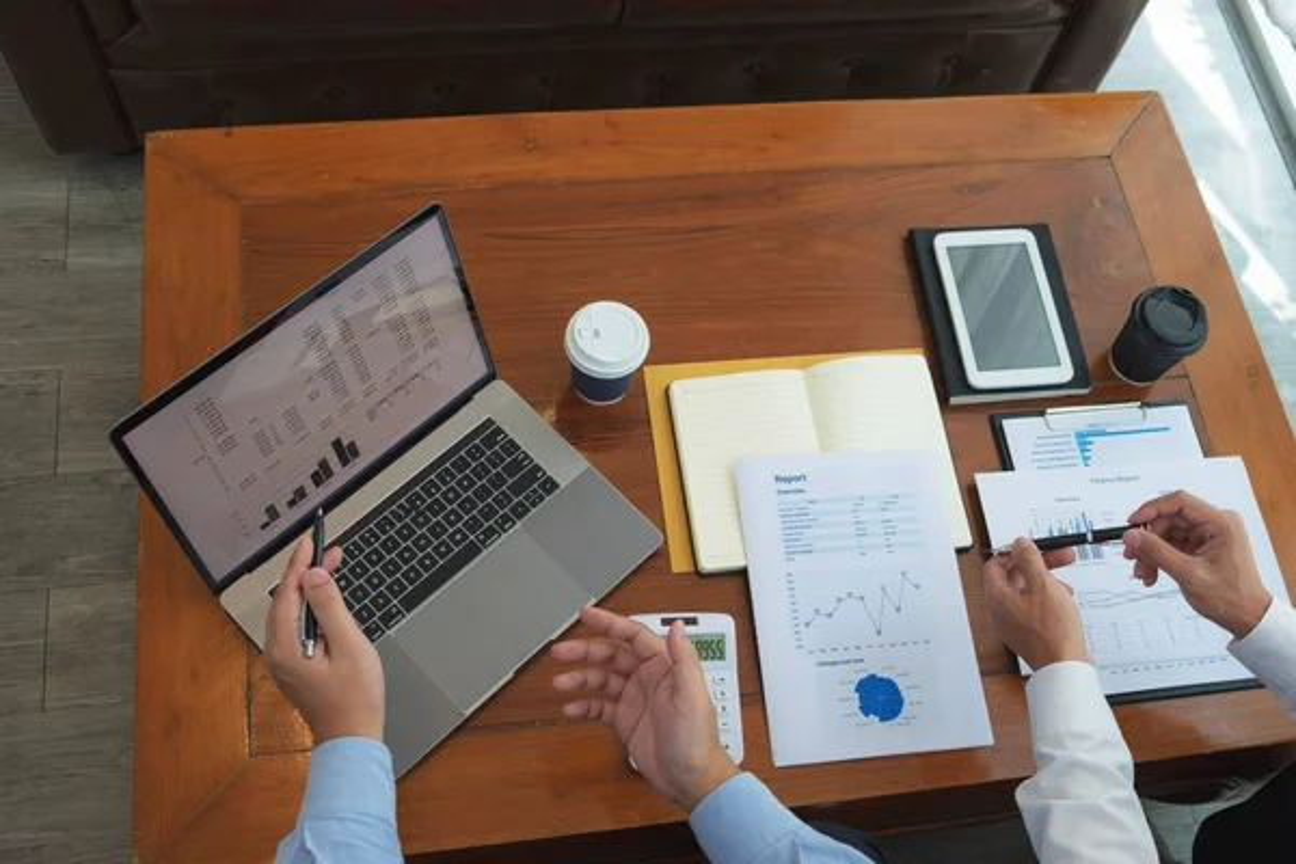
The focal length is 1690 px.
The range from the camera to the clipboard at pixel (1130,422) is 1.76 metres.
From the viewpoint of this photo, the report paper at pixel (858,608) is 1.63 metres away.
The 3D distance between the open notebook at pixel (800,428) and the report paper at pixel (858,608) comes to 0.19 metres.
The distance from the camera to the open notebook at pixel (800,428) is 1.70 metres.
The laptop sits 1.62 metres from the camera.
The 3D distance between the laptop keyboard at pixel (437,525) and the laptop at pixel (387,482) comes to 0.06 metres.
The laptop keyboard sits 1.61 metres from the camera.
